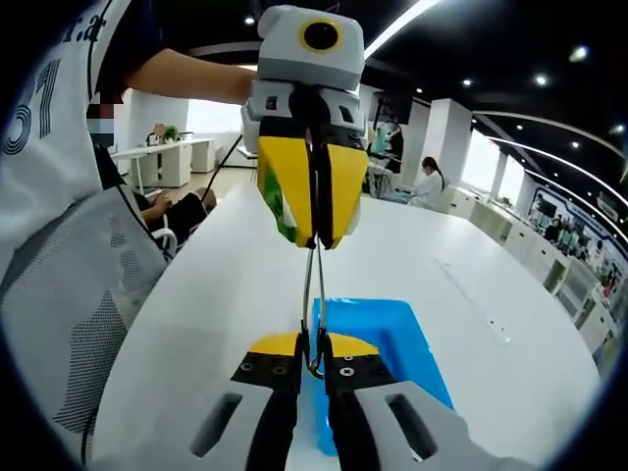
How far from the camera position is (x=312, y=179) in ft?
0.291

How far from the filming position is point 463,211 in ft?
8.490

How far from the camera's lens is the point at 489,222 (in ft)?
6.991

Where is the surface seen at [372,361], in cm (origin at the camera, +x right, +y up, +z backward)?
(2.4, -5.2, -7.5)

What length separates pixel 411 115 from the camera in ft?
11.549

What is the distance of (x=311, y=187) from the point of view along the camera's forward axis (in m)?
0.086

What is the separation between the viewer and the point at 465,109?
269.7cm

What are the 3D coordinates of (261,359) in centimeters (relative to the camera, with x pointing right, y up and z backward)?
(-2.3, -5.1, -7.5)

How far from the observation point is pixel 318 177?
9.8 centimetres

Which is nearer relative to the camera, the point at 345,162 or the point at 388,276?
the point at 345,162

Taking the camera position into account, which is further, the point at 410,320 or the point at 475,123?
the point at 475,123

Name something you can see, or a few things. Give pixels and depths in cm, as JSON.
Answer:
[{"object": "blue container", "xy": [378, 330], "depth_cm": 25.4}]

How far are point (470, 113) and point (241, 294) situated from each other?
487.4cm

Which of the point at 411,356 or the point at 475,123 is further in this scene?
the point at 475,123

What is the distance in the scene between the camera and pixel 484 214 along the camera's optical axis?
2170 millimetres

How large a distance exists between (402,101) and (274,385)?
2051mm

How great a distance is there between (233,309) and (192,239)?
0.689 ft

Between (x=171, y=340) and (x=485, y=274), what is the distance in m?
0.714
